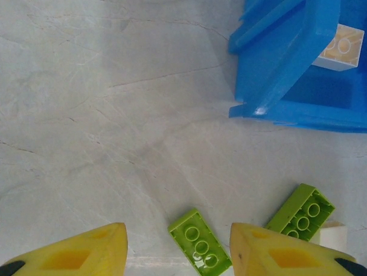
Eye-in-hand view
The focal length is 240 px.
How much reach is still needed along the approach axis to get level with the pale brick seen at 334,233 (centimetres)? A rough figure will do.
10 centimeters
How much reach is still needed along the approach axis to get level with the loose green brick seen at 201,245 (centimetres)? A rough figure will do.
8 centimeters
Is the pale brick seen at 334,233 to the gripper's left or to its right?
Right
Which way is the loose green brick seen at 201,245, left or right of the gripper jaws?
Right
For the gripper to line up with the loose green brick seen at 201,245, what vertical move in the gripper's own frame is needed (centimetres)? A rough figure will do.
Down 10 centimeters
